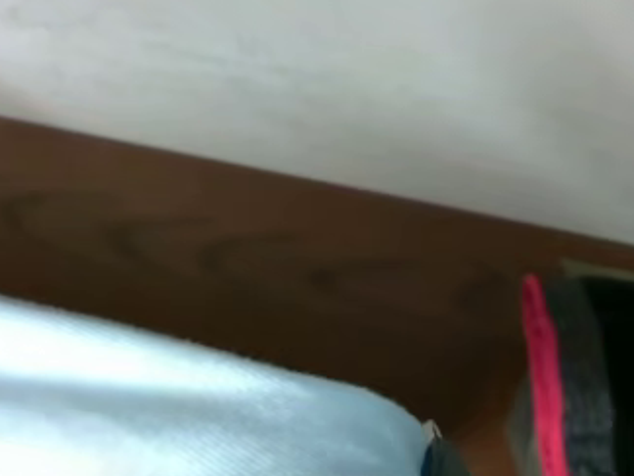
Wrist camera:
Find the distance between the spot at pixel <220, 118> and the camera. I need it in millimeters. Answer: 617 mm
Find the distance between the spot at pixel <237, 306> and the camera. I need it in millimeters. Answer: 588 mm
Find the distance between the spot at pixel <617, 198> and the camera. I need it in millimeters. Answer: 539 mm
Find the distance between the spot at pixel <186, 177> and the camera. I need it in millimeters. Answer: 670 mm
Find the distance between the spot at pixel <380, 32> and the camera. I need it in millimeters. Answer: 471 mm
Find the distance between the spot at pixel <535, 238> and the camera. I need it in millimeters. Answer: 599 mm
